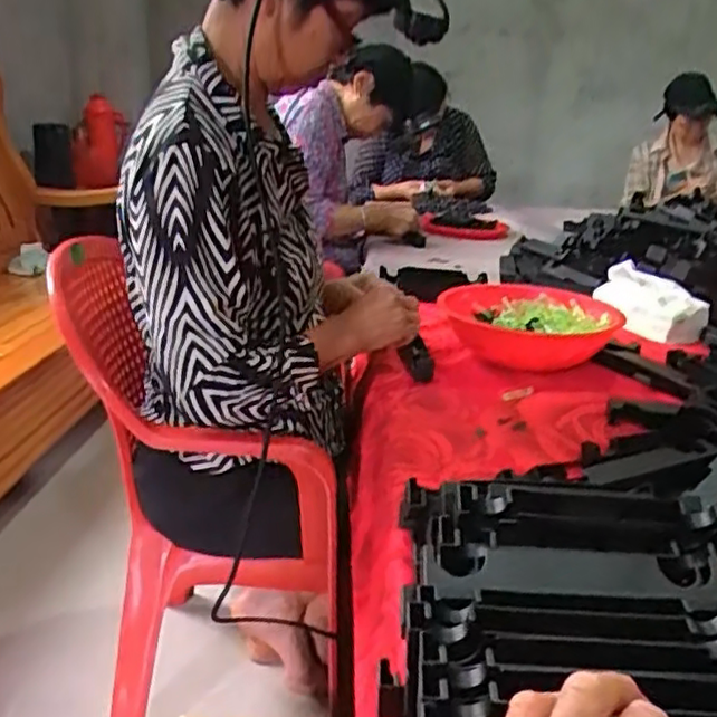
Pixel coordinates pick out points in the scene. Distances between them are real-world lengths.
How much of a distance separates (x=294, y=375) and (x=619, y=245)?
1.059 meters

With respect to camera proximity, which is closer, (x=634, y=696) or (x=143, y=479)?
(x=634, y=696)

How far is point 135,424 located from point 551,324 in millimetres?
666

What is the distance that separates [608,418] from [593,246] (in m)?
0.890

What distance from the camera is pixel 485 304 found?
4.163ft

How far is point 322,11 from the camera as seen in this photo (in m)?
1.078

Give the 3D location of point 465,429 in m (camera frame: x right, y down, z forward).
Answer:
(0.126, 0.084, 0.887)

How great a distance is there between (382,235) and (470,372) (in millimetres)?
1407

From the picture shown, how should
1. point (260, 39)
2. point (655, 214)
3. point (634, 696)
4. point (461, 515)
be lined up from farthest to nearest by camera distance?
point (655, 214) → point (260, 39) → point (461, 515) → point (634, 696)

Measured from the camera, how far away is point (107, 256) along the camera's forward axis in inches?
39.55

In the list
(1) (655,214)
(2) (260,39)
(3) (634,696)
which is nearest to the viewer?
(3) (634,696)

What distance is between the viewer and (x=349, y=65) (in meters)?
2.714

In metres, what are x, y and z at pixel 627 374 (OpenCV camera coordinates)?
(0.393, 0.024, 1.095)

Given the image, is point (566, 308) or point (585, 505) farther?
point (566, 308)

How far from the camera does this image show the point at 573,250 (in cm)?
186.6

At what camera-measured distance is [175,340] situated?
0.798 metres

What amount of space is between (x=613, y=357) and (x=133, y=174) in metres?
0.722

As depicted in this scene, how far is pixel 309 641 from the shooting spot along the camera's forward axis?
45.72 inches

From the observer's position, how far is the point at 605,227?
169.6cm

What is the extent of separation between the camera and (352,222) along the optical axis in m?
2.337

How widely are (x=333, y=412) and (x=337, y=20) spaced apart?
0.535 m

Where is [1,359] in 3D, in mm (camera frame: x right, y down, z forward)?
(-773, 1, 1622)

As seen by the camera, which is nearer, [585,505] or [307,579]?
[585,505]
